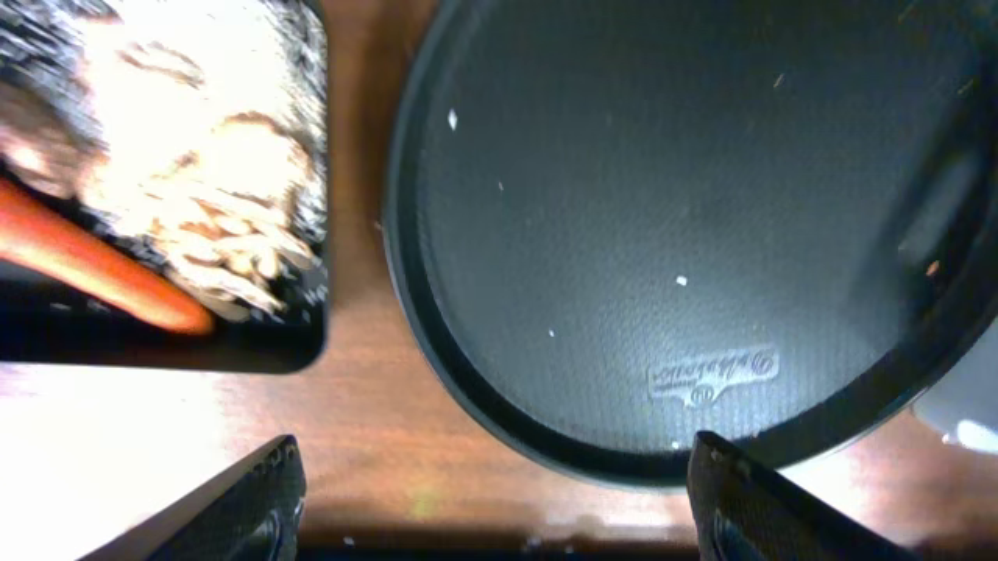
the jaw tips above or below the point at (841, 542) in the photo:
above
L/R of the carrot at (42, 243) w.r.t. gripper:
left
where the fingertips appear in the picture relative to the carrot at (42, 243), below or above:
below
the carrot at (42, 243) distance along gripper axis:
151 millimetres
